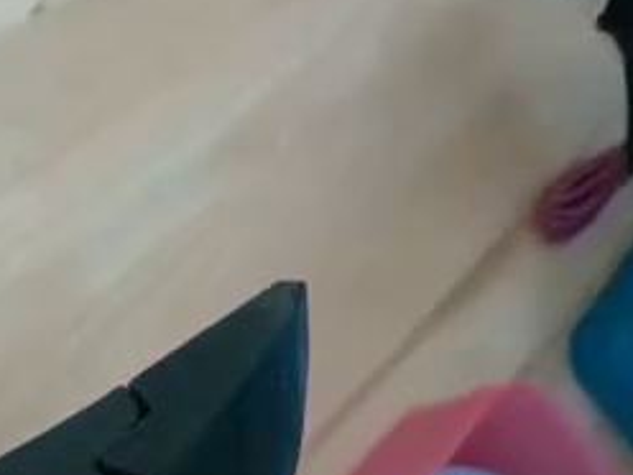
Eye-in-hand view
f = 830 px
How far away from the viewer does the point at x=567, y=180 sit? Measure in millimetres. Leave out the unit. 392
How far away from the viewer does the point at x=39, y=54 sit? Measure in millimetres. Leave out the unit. 309
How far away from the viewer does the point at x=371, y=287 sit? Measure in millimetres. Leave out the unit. 346
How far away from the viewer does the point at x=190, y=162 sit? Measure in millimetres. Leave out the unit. 324
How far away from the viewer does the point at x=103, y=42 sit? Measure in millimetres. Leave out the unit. 318
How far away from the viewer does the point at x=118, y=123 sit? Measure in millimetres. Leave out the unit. 316
